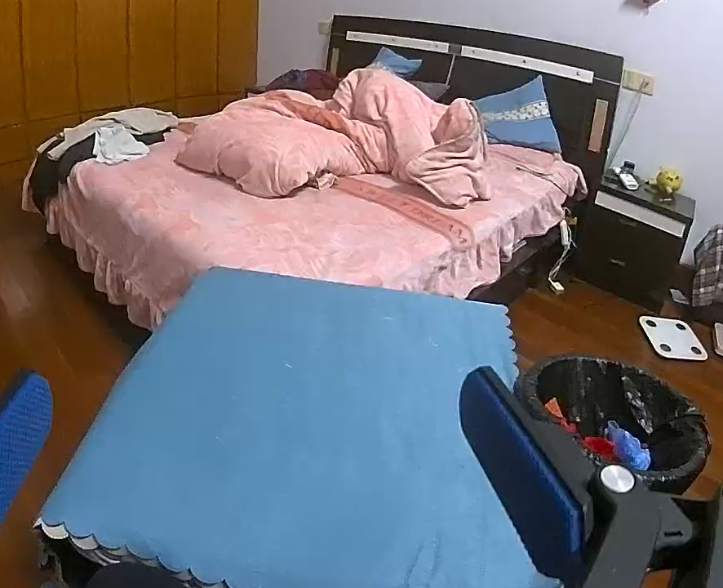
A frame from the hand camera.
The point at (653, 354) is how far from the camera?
176.4 centimetres.
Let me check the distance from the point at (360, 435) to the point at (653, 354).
163.4 centimetres.
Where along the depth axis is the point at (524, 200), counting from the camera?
180.6 centimetres.
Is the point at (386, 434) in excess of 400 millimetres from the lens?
Yep.
